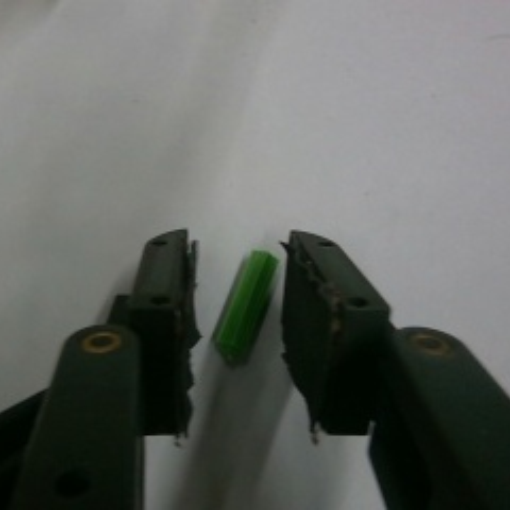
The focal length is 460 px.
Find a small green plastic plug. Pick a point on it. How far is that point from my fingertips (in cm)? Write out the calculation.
Where the fingertips would meet: pixel (234, 286), depth ≈ 11.4 cm
Small green plastic plug: pixel (245, 307), depth ≈ 10.8 cm
Forward = object depth - fingertip depth = 10.8 - 11.4 = -0.6 cm
Right of the fingertips ≈ 0.2 cm
Down from the fingertips ≈ 0.5 cm
Straight-line distance = √(forward² + right² + down²) = √((-0.6)² + 0.2² + 0.5²) = 0.8 cm
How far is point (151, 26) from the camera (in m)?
0.14
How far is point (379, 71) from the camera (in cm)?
13.5
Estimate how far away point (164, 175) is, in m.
0.12
